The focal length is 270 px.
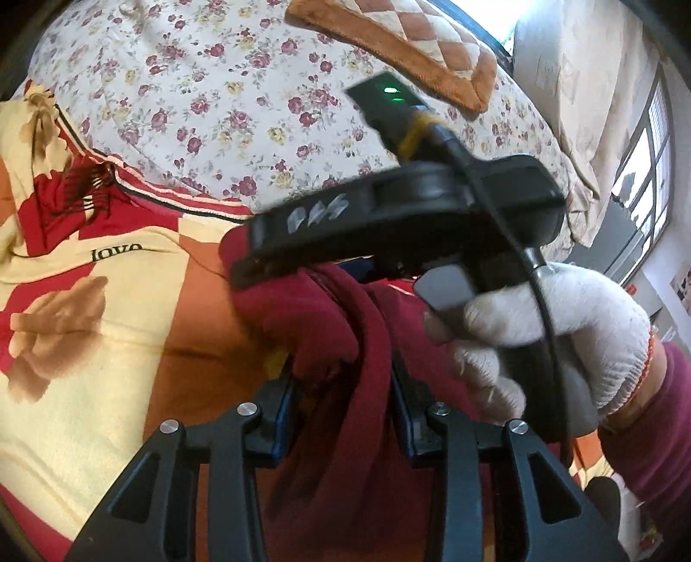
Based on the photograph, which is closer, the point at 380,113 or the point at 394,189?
the point at 394,189

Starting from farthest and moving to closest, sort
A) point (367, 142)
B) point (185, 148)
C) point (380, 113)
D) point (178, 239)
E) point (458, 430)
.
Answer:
point (367, 142) > point (185, 148) > point (178, 239) > point (380, 113) > point (458, 430)

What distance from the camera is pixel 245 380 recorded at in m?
0.156

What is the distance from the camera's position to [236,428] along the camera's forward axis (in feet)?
0.215

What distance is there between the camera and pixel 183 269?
20.8 cm

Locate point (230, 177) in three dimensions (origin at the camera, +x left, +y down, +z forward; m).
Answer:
(0.145, -0.142, 0.291)

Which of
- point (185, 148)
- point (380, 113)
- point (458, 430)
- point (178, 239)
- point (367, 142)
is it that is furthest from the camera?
point (367, 142)

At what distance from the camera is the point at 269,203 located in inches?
12.63

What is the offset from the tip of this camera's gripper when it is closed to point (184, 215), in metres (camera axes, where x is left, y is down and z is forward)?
(0.187, -0.121, 0.129)

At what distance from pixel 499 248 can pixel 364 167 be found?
12.22 inches

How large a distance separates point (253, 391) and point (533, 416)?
158 millimetres

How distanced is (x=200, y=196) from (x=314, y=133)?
6.76 inches

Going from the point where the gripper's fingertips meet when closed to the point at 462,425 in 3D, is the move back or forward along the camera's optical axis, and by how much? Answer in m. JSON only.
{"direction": "back", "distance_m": 0.064}

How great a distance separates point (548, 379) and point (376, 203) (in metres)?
0.104

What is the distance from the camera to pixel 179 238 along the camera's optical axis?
0.229 meters

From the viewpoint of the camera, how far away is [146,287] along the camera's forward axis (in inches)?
6.58

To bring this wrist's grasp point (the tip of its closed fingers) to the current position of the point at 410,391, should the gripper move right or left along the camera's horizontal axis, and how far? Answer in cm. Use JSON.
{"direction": "right", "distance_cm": 2.3}

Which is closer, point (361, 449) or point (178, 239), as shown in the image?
point (361, 449)

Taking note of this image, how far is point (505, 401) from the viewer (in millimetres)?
96

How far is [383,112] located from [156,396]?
0.195m

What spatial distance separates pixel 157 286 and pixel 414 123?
0.687 feet

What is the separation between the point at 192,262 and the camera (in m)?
0.222

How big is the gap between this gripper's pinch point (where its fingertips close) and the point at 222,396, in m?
0.081

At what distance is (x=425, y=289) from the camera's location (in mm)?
121

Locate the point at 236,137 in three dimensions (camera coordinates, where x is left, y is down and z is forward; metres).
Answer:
(0.140, -0.196, 0.278)

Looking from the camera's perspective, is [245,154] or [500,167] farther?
[245,154]

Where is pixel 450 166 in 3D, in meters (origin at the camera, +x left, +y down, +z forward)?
(-0.039, -0.047, 0.087)
